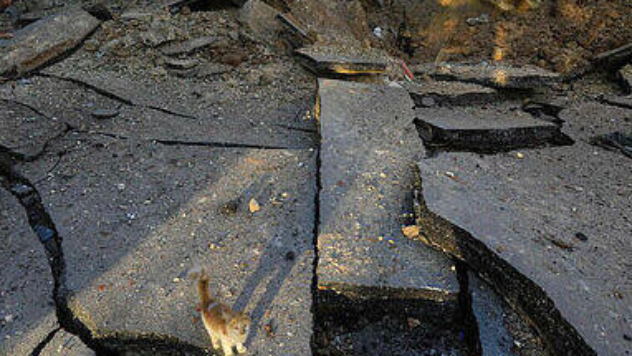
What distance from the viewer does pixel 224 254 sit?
6.93ft

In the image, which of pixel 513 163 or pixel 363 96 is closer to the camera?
pixel 513 163

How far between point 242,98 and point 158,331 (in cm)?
281

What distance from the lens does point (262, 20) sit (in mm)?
5344

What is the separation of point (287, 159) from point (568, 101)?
8.73 feet

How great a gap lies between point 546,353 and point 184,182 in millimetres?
2002

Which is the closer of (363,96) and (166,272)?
(166,272)

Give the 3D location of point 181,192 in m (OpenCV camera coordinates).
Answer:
(-0.83, 0.09, 2.64)

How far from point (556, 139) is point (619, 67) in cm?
237

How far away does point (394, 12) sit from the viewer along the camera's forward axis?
26.2 feet

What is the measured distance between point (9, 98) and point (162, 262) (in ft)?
9.96

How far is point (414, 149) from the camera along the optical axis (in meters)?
3.02

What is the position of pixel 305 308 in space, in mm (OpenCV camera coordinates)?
(-54, 522, 1843)

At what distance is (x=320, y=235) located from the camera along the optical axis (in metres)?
2.16

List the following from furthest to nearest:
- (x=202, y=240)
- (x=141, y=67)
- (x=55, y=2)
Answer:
1. (x=55, y=2)
2. (x=141, y=67)
3. (x=202, y=240)

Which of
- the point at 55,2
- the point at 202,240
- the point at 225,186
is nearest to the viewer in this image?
the point at 202,240

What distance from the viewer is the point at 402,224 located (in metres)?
2.30

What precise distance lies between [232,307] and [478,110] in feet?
9.08

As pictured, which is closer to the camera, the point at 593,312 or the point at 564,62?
the point at 593,312

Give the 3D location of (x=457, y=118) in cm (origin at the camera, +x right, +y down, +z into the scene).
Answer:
(101, -45, 346)

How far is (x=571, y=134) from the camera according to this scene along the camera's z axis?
345 cm

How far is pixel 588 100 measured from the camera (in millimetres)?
4261

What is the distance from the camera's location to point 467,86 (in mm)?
4085
